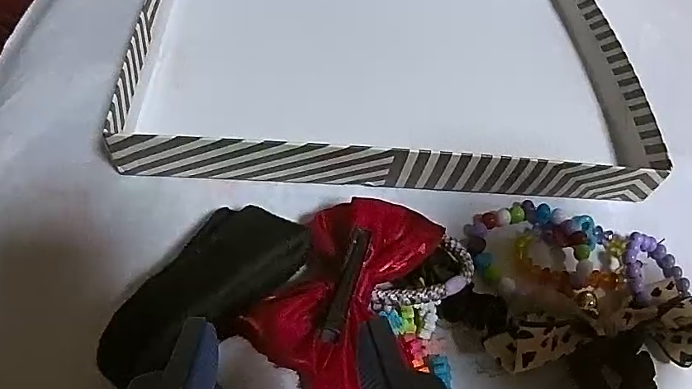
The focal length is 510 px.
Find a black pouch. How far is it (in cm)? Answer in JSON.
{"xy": [206, 283], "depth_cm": 20.4}
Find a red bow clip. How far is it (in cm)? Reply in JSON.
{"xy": [347, 300], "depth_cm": 20.6}
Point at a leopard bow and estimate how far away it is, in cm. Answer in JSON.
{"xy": [611, 324], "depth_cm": 21.5}
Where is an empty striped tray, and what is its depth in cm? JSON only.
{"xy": [372, 168], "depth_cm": 25.6}
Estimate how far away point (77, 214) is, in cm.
26.0
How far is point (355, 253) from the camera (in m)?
0.220
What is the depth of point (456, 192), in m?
0.273
